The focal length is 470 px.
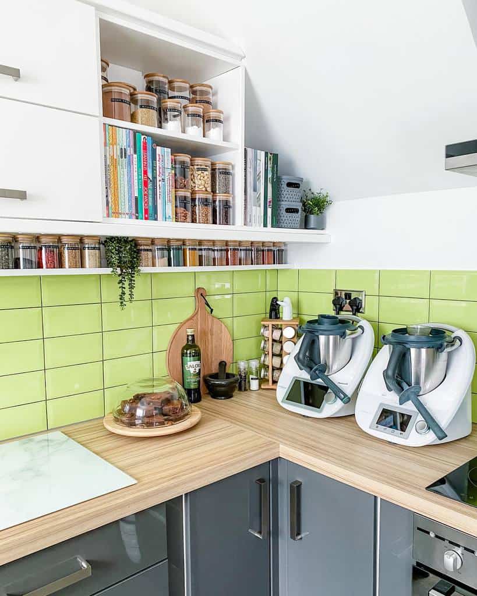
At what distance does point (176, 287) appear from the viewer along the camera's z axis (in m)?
2.01

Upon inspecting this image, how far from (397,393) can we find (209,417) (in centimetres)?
70

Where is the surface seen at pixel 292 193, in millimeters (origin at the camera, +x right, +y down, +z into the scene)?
(227, -444, 2008)

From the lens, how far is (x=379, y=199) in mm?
2035

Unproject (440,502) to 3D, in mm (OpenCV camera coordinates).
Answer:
(505, 513, 1186)

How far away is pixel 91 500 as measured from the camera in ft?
3.90

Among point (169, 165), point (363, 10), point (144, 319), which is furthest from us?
point (144, 319)

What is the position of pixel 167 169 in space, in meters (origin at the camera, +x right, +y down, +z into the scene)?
(-0.24, -0.44, 1.60)

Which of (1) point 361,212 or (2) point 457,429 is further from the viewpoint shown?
(1) point 361,212

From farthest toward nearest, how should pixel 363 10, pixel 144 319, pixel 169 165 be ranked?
pixel 144 319 > pixel 169 165 > pixel 363 10

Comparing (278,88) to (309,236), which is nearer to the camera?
(278,88)

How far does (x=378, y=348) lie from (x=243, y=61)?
129cm

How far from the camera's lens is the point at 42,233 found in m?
1.29

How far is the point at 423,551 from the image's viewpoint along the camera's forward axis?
121 centimetres

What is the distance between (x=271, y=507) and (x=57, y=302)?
1009mm

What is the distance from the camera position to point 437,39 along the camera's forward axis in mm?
1331

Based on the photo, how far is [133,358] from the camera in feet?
6.21

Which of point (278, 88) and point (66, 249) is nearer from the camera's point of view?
point (66, 249)

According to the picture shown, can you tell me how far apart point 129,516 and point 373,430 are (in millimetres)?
837

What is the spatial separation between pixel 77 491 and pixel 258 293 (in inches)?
53.5

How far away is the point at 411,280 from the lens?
6.39 feet

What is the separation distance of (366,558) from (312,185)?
1.52 m

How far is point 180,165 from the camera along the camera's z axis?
167 cm
